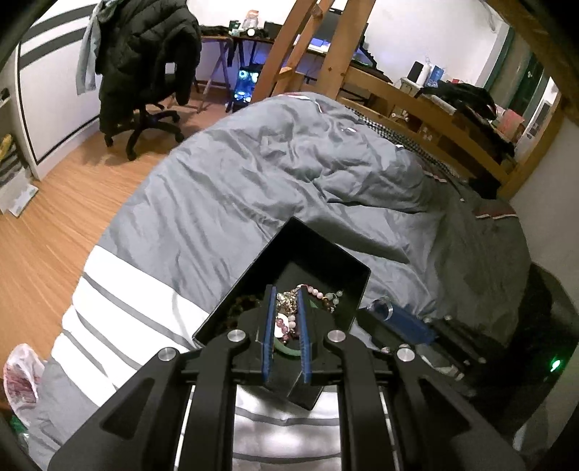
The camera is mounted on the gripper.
Checking: how far is the spot at pixel (x=465, y=205) from my camera right now (metres)? Answer: 0.538 m
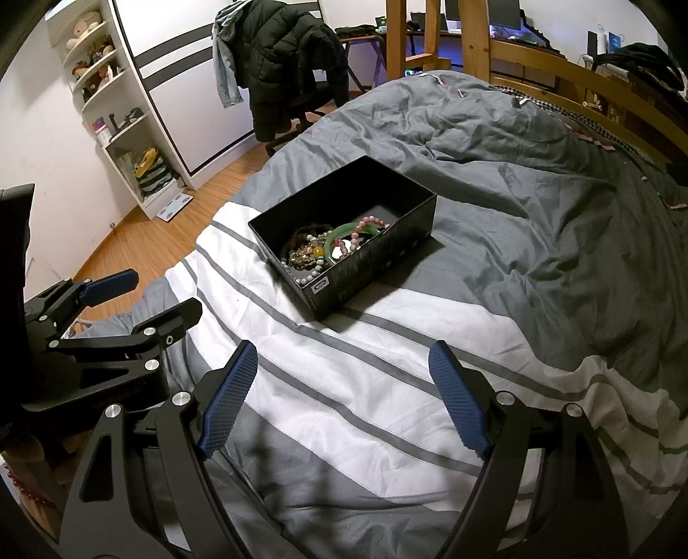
Checking: how far is the spot at pixel (x=453, y=391) from my camera right now (metres)? Answer: 0.089 m
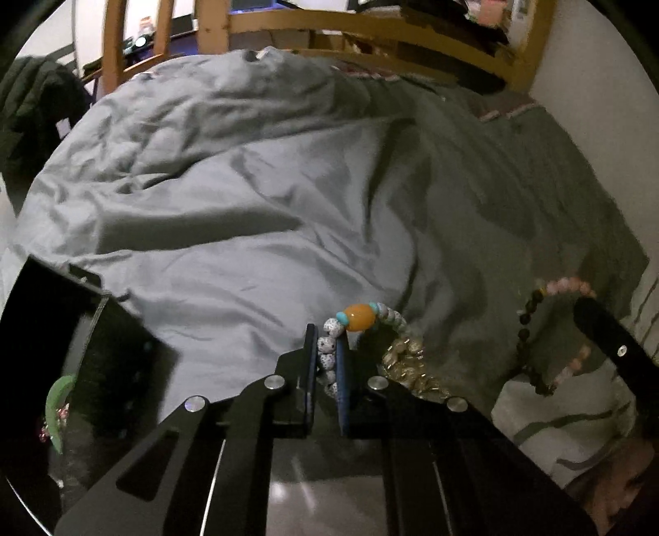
Checking: how far is the spot at pixel (x=276, y=147) from my camera right now (metres)? Answer: 0.211 m
